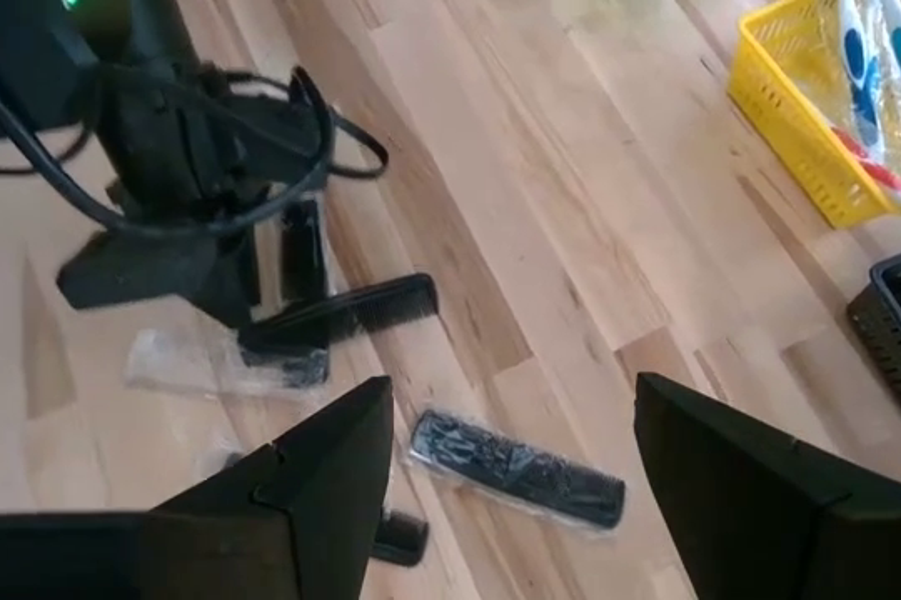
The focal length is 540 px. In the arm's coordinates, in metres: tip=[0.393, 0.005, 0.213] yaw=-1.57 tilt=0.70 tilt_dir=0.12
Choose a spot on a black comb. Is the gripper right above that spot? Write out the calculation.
Black comb: pixel (391, 302)
Where the gripper would land: (524, 456)
Gap right in the image ~ -0.082 m
Gap up in the image ~ 0.094 m
Image right, in the arm's axes = (cos(yaw), sin(yaw)) = (cos(-1.57), sin(-1.57)) = (0.001, -1.000)
Image up, in the arm's axes = (-sin(yaw), cos(yaw)) = (1.000, 0.001)
Move = gap right * image right + gap up * image up = -0.082 * (0.001, -1.000) + 0.094 * (1.000, 0.001) = (0.094, 0.082) m
New position = tip + move = (0.393, 0.005) + (0.094, 0.082) = (0.487, 0.087) m
Length of the move = sqrt(0.094**2 + 0.082**2) = 0.125 m
Lined up (within 0.02 m)? 0.125 >= 0.02, so no
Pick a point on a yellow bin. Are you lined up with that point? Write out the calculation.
Yellow bin: pixel (781, 40)
Where the gripper would land: (524, 456)
Gap right in the image ~ 0.179 m
Gap up in the image ~ 0.266 m
Image right, in the arm's axes = (cos(yaw), sin(yaw)) = (cos(-1.57), sin(-1.57)) = (0.001, -1.000)
Image up, in the arm's axes = (-sin(yaw), cos(yaw)) = (1.000, 0.001)
Move = gap right * image right + gap up * image up = 0.179 * (0.001, -1.000) + 0.266 * (1.000, 0.001) = (0.266, -0.179) m
New position = tip + move = (0.393, 0.005) + (0.266, -0.179) = (0.659, -0.174) m
Length of the move = sqrt(0.266**2 + (-0.179)**2) = 0.321 m
Lined up (within 0.02 m)? 0.321 >= 0.02, so no
